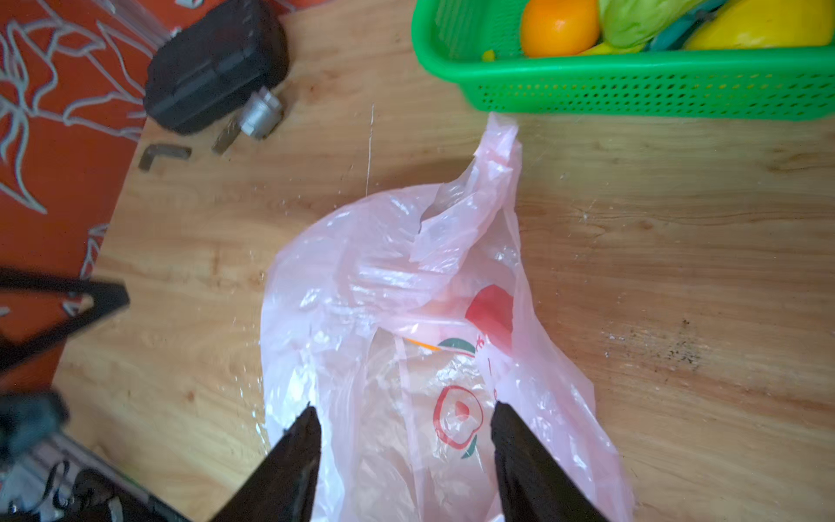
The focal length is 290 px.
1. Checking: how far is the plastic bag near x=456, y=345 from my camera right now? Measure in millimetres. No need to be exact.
about 238 mm
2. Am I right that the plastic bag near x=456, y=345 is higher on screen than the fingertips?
yes
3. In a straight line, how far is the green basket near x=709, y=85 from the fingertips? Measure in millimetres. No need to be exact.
about 300 mm
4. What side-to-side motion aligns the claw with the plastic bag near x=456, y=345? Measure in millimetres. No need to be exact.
37 mm right
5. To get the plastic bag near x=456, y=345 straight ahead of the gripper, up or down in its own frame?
down
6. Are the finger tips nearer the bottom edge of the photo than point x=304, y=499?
no
